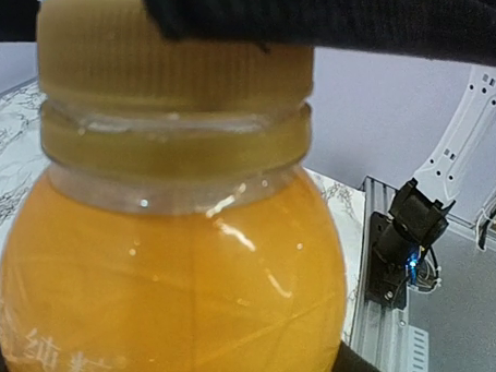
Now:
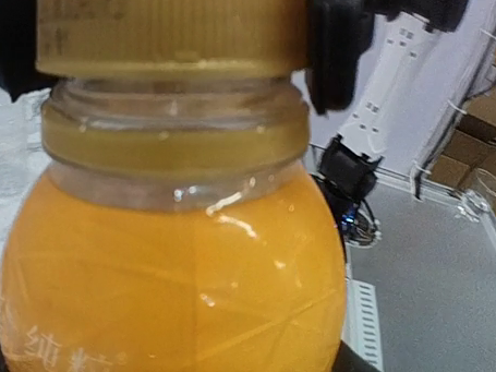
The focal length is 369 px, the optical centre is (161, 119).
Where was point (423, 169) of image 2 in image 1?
[490, 218]
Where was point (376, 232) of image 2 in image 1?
[437, 279]
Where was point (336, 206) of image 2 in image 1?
[401, 249]
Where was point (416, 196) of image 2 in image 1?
[480, 246]
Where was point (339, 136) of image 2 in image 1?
[414, 181]
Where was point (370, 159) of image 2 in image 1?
[442, 206]
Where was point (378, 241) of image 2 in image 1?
[438, 288]
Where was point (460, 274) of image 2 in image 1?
out of view
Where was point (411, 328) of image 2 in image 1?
out of view
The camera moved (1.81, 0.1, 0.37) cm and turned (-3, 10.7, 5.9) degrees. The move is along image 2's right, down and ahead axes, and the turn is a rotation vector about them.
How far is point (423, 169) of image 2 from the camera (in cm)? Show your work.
Match in image 1: (490, 218)
Lens distortion: too large to triangulate
Estimated depth ≈ 65.1 cm
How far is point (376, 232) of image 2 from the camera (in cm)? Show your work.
Match in image 1: (437, 279)
Lens distortion: too large to triangulate
Estimated depth ≈ 52.6 cm
